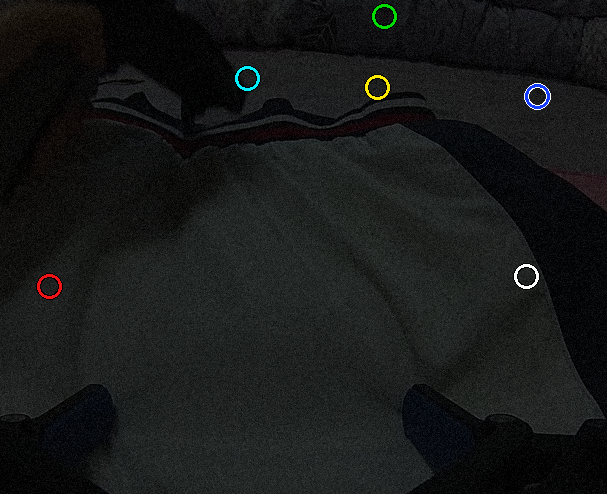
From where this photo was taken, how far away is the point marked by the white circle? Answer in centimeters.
It's roughly 15.0 cm from the lens.

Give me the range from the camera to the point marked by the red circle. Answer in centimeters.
Approximately 14.9 cm.

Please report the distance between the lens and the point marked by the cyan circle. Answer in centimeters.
About 56.5 cm.

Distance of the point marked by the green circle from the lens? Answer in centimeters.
It's roughly 66.7 cm from the lens.

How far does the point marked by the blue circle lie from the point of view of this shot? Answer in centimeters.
Close to 57.4 cm.

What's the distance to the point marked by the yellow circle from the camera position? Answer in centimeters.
Roughly 54.4 cm.

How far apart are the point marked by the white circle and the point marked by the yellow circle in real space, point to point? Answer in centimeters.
Approximately 44.8 cm.

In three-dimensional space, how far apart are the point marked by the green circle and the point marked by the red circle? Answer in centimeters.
It's about 69.1 cm.

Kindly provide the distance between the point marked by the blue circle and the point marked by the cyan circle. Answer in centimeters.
Around 41.5 cm.

